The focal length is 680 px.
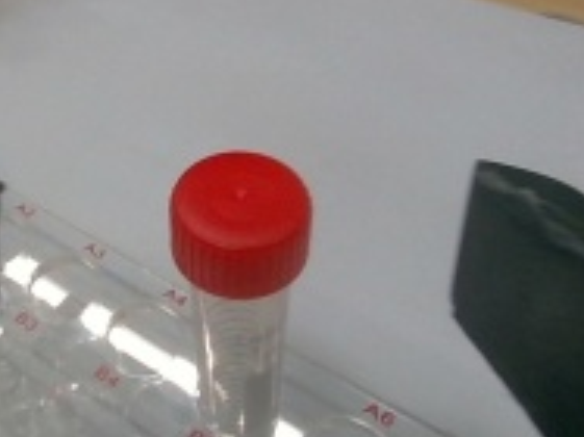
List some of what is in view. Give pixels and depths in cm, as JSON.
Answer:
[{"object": "well plate", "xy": [370, 435], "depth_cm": 13.7}]

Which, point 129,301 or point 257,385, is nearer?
point 257,385

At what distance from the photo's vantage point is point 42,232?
0.539 ft

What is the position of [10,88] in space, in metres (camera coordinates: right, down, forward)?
(-0.134, -0.062, 0.305)

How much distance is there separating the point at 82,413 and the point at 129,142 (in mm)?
168

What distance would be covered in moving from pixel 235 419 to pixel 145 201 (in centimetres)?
14.6

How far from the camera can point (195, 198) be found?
3.88 inches

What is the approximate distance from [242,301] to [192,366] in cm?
4.9

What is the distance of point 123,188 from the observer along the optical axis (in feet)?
0.87

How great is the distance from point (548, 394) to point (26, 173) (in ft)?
0.76

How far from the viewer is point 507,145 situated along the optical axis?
11.67 inches

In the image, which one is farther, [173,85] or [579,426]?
[173,85]

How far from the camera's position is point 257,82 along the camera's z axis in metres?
0.32

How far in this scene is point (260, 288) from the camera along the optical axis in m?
0.10

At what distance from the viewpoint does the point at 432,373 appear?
0.743 feet

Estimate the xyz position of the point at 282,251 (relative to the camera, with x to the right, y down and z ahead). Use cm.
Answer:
(-0.2, 0.4, 9.7)

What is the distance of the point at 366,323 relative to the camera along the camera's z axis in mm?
236

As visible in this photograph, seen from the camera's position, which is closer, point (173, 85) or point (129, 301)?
point (129, 301)
